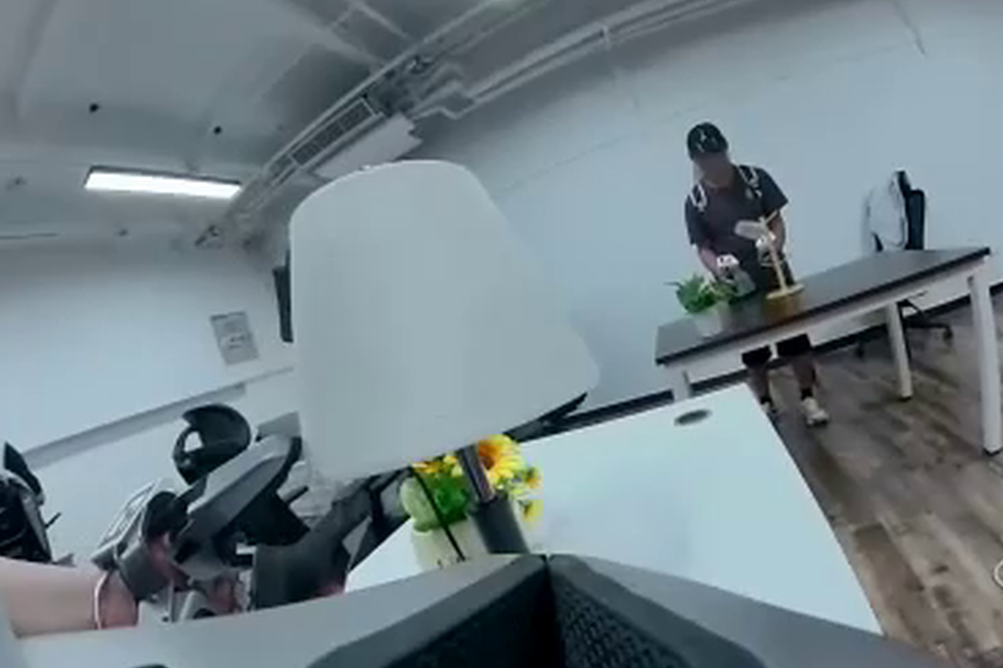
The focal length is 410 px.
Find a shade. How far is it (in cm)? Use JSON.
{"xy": [422, 313], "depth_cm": 21.8}
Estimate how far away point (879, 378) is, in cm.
203.7
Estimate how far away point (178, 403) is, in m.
3.35
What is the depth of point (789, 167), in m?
2.66
